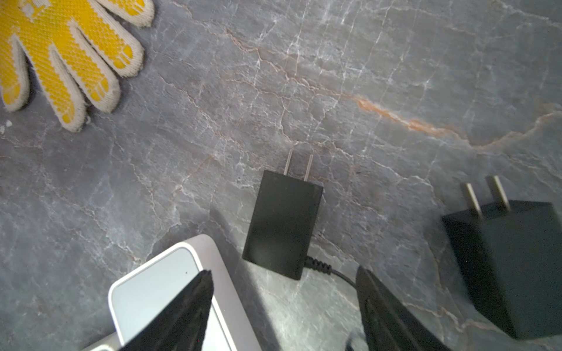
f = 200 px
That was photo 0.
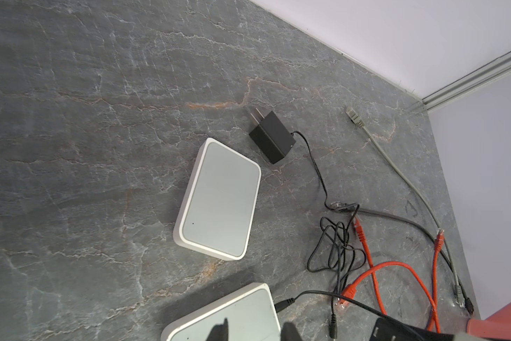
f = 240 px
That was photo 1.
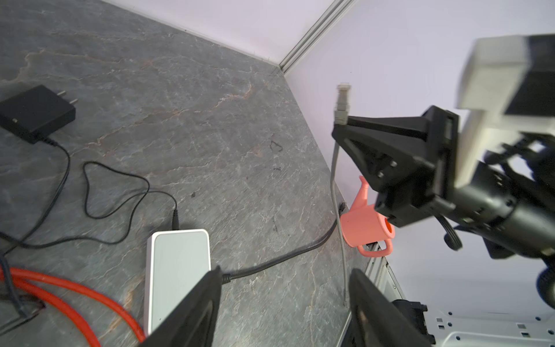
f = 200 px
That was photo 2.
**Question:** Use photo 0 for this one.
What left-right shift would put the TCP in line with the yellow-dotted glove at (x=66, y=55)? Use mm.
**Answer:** left: 186 mm

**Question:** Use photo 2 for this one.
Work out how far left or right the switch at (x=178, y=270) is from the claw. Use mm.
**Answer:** left: 121 mm

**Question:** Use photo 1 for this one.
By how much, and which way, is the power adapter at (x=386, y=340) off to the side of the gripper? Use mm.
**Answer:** right: 108 mm

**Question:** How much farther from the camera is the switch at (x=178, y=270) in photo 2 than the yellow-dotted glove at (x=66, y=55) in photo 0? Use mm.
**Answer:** 65 mm

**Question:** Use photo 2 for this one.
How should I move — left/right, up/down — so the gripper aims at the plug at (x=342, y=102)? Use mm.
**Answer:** right: 58 mm / up: 60 mm

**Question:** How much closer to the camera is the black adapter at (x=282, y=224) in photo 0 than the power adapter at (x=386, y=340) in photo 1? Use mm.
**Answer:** 77 mm

